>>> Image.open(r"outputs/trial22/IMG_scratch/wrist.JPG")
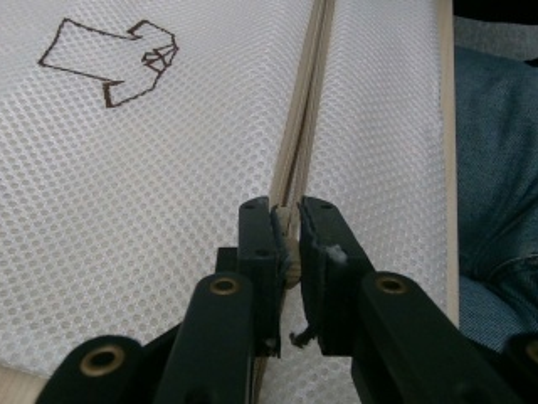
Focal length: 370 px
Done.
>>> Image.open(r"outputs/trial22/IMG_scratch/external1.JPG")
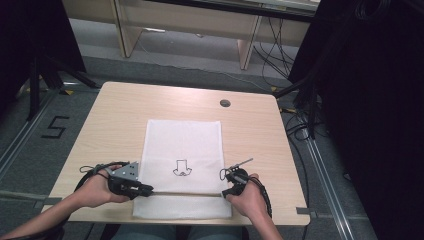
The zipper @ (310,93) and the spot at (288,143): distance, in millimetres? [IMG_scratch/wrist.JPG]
~34 mm
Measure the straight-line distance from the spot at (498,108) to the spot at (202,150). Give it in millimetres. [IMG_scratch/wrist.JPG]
Best guess: 227 mm.
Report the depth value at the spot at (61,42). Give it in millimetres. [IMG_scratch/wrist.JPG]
That's 182 mm.
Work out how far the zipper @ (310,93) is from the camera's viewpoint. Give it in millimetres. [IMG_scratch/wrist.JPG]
Estimated at 183 mm.
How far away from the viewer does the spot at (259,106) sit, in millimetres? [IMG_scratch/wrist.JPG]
It's roughly 177 mm from the lens.
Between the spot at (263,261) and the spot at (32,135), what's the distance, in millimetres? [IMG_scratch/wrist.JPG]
Roughly 136 mm.
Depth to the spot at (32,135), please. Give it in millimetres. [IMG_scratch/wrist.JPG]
It's 156 mm away.
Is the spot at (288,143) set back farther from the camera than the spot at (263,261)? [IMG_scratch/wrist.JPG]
Yes.
